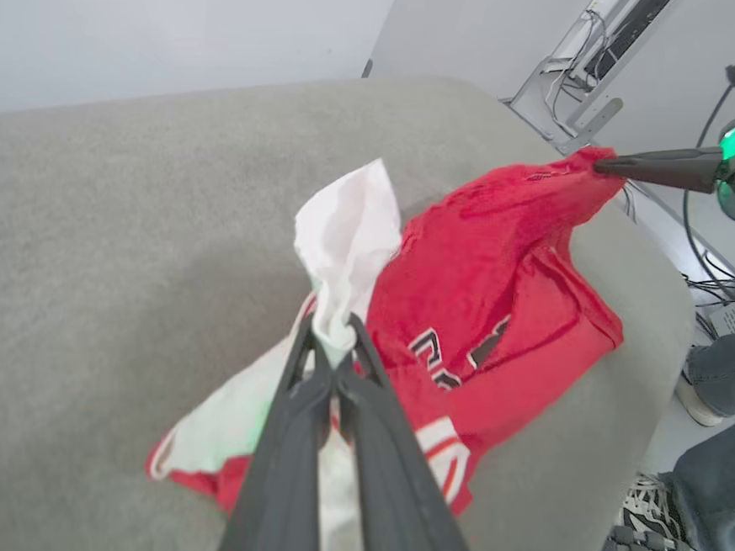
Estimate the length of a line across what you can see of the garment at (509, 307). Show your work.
Actual size: about 18.9 cm
Edges: (415, 218), (580, 375)
Size in pixels = sqrt((580 - 415)^2 + (375 - 218)^2) = 228 px
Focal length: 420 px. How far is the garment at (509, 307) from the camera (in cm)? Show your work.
Distance = focal length * actual size / size in pixels = 420 * 18.9 / 228 = 34.8 cm
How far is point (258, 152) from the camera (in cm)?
35.2
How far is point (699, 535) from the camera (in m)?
0.629
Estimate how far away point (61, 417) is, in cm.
19.6
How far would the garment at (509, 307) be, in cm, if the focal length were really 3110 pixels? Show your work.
Distance = focal length * actual size / size in pixels = 3110 * 18.9 / 228 = 257.8 cm
